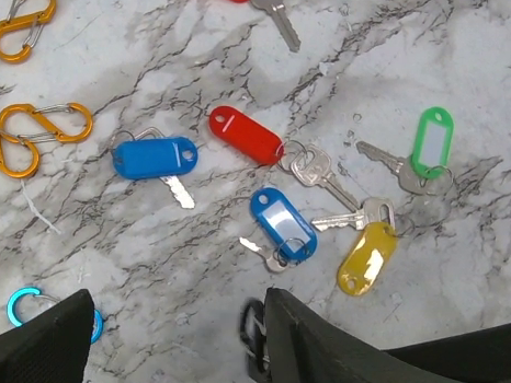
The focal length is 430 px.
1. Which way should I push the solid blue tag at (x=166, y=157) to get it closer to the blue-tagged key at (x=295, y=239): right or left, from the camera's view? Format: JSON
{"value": "right"}
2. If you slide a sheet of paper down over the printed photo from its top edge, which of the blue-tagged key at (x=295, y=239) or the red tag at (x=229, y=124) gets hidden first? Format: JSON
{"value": "the red tag"}
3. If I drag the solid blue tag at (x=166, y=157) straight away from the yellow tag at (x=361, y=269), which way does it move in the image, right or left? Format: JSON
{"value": "left"}
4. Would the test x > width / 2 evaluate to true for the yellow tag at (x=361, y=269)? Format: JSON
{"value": "yes"}
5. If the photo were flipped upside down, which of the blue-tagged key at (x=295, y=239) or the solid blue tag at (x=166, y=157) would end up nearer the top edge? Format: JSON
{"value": "the blue-tagged key"}
